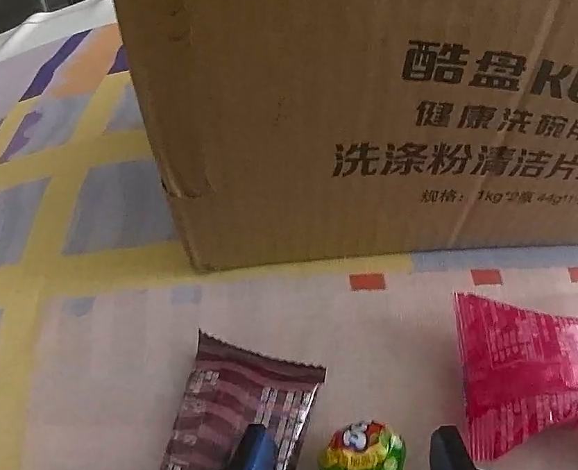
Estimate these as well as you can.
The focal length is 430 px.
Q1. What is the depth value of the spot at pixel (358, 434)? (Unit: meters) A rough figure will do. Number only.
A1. 0.10

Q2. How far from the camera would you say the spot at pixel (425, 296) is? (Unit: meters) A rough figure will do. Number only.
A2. 0.15

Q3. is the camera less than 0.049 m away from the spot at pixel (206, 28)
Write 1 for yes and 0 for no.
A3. 0

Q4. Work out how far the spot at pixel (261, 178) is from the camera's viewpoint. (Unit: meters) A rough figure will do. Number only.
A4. 0.13

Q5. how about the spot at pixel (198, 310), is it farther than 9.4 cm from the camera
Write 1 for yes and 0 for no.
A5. 1

